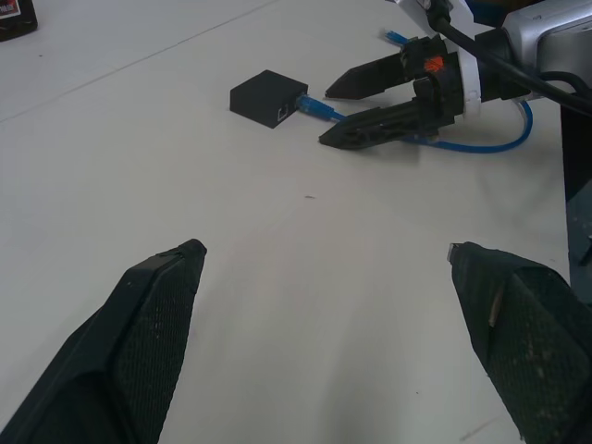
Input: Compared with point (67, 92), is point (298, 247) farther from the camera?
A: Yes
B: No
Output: B
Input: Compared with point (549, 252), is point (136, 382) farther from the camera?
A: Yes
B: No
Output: B
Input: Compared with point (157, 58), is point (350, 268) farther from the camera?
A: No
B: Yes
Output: A
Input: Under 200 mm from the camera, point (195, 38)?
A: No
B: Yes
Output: A
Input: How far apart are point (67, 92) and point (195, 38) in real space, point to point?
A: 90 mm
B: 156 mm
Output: B
